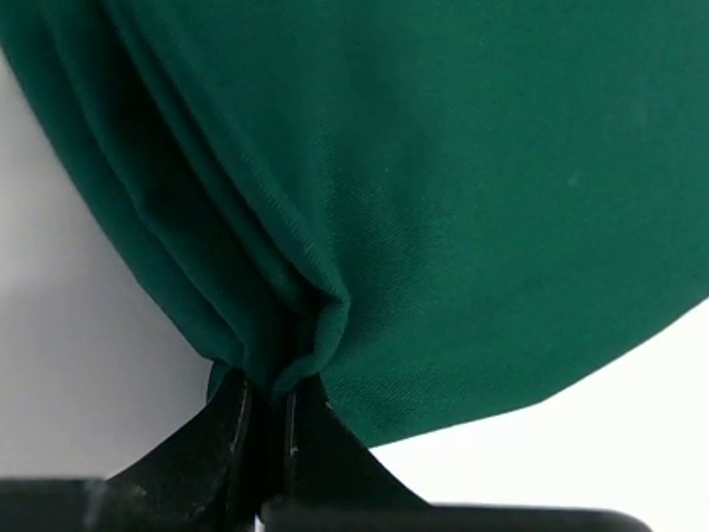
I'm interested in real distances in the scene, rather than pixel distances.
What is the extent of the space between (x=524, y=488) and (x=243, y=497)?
0.19 metres

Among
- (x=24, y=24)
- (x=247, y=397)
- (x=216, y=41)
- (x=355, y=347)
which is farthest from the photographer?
(x=355, y=347)

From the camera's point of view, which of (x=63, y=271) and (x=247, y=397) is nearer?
(x=247, y=397)

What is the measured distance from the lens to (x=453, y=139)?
185 millimetres

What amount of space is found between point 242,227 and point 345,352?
0.04 metres

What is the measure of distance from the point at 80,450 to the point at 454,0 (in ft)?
0.49

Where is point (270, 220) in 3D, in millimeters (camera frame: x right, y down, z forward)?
(-21, -11, 162)

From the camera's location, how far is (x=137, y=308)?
15.5 cm

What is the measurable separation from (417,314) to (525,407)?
0.07 m

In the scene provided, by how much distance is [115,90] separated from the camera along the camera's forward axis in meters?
0.14

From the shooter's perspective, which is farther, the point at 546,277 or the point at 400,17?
the point at 546,277

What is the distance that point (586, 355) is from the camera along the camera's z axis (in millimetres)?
235

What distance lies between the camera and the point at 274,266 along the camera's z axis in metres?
0.16

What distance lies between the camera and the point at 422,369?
0.19 m

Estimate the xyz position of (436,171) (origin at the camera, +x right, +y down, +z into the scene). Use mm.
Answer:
(22, -26, 184)

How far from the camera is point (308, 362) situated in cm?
13.9

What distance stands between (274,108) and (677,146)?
14.5 cm

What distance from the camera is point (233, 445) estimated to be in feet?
0.30

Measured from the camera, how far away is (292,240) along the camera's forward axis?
6.42 inches

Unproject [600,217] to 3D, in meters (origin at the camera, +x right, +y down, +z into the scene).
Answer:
(0.078, -0.015, 0.217)

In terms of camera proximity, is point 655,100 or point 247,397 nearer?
point 247,397

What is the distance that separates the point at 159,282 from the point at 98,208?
22 millimetres

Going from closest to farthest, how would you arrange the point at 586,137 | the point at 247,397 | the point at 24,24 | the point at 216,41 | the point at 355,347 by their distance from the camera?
1. the point at 247,397
2. the point at 24,24
3. the point at 216,41
4. the point at 355,347
5. the point at 586,137
